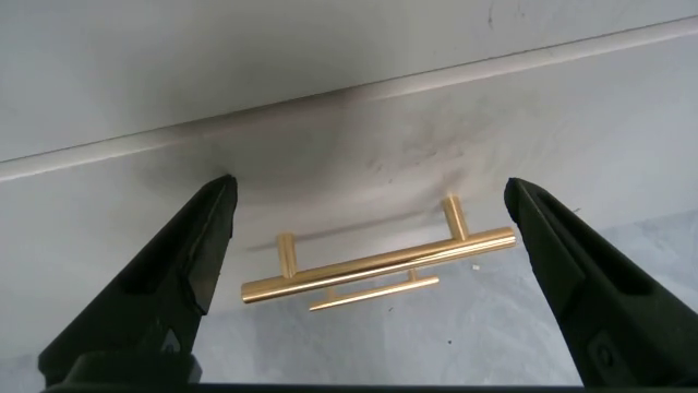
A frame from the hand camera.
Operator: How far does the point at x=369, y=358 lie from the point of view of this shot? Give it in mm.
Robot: Roughly 611 mm.
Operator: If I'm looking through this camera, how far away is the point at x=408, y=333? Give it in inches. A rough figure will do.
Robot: Roughly 24 in.
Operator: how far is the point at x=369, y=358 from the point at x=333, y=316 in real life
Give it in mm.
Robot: Roughly 94 mm.
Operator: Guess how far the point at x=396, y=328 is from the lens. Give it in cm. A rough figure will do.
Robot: Roughly 62 cm.
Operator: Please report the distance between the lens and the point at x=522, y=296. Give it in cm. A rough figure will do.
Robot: Roughly 62 cm.
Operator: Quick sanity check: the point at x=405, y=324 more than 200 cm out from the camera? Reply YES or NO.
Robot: NO.
